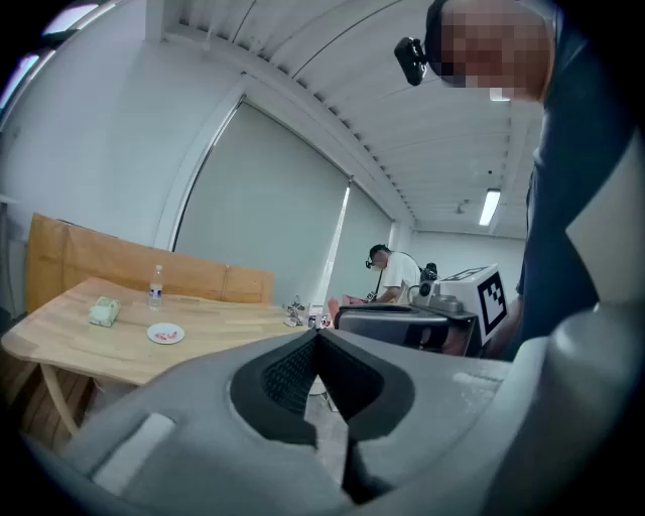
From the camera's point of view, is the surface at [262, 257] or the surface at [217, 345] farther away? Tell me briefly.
It's the surface at [262, 257].
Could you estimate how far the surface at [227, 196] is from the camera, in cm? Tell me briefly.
Close to 115 cm.
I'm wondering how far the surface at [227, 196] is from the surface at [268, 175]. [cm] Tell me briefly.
Close to 46 cm.
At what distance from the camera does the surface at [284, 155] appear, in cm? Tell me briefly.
144 cm, roughly.
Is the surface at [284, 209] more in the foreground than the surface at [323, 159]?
yes
